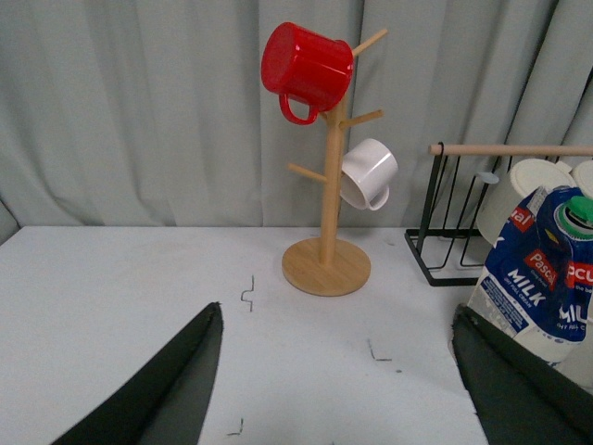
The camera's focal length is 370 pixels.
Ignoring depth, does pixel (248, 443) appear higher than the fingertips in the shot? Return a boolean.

False

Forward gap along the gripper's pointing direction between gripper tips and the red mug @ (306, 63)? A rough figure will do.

12 inches

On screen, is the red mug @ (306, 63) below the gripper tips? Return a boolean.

False

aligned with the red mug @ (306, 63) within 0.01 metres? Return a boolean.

False

